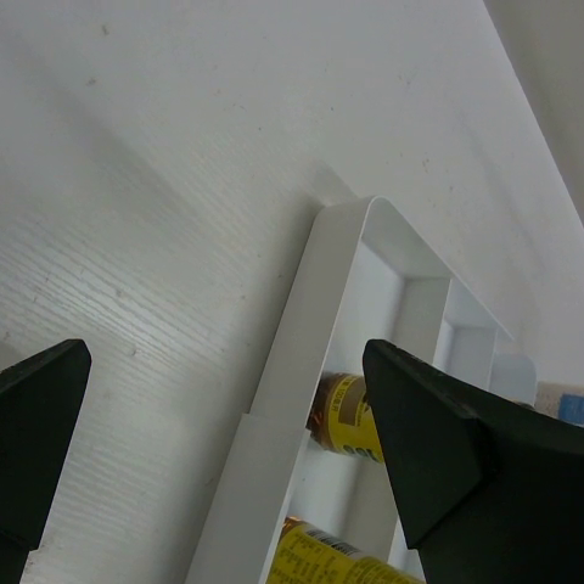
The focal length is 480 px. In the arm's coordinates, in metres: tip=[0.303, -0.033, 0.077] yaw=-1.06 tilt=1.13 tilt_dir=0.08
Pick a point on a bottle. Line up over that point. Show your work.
Bottle: pixel (312, 556)
Going straight down, the gripper lands at: (125, 348)
Gap right in the picture ≈ 0.075 m
Gap up in the picture ≈ -0.094 m
Picture right, in the arm's axes = (cos(yaw), sin(yaw)) = (cos(-1.06), sin(-1.06)) = (0.489, -0.872)
Picture up, in the arm's axes = (-sin(yaw), cos(yaw)) = (0.872, 0.489)
Move = gap right × picture right + gap up × picture up = 0.075 × (0.489, -0.872) + (-0.094) × (0.872, 0.489) = (-0.045, -0.111) m
Target = tip + move = (0.303, -0.033) + (-0.045, -0.111) = (0.258, -0.144) m
Length of the move = √((-0.045)² + (-0.111)²) = 0.120 m
Lined up before moving (within 0.02 m)? 0.120 ≥ 0.02, so no
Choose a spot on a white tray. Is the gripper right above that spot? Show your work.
White tray: pixel (371, 280)
Going straight down, the gripper lands at: (125, 348)
Gap right in the picture ≈ 0.168 m
Gap up in the picture ≈ 0.041 m
Picture right, in the arm's axes = (cos(yaw), sin(yaw)) = (cos(-1.06), sin(-1.06)) = (0.489, -0.872)
Picture up, in the arm's axes = (-sin(yaw), cos(yaw)) = (0.872, 0.489)
Move = gap right × picture right + gap up × picture up = 0.168 × (0.489, -0.872) + 0.041 × (0.872, 0.489) = (0.118, -0.126) m
Target = tip + move = (0.303, -0.033) + (0.118, -0.126) = (0.421, -0.159) m
Length of the move = √(0.118² + (-0.126)²) = 0.173 m
Lined up (within 0.02 m)? 0.173 ≥ 0.02, so no
